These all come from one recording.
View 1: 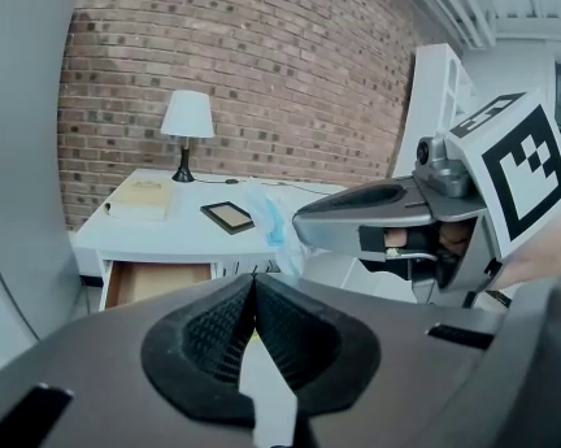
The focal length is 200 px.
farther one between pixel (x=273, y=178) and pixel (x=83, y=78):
pixel (x=273, y=178)
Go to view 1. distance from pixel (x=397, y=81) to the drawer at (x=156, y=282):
1.894 m
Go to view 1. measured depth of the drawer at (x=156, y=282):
0.541 m
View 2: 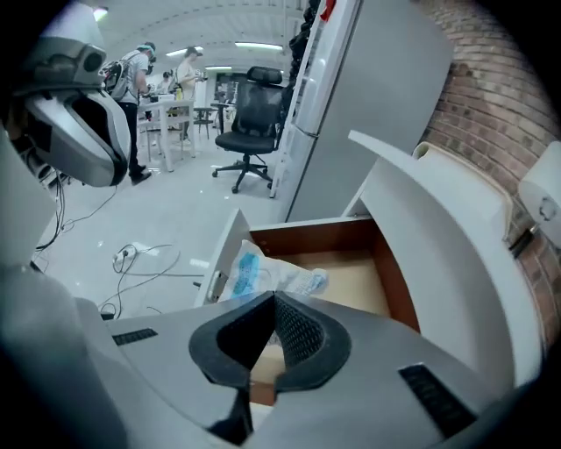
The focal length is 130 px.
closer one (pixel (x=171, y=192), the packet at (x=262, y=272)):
the packet at (x=262, y=272)
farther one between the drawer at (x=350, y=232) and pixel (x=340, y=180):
pixel (x=340, y=180)
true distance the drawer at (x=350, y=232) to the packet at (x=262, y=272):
0.215 m
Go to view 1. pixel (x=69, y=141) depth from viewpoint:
0.519 m
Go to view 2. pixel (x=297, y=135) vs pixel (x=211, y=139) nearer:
pixel (x=297, y=135)
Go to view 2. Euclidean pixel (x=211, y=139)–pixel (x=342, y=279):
3.053 m
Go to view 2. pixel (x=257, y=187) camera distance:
1.354 m
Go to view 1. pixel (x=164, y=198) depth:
0.480 m
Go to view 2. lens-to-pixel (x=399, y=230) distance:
0.122 m
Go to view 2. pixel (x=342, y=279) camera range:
0.257 m
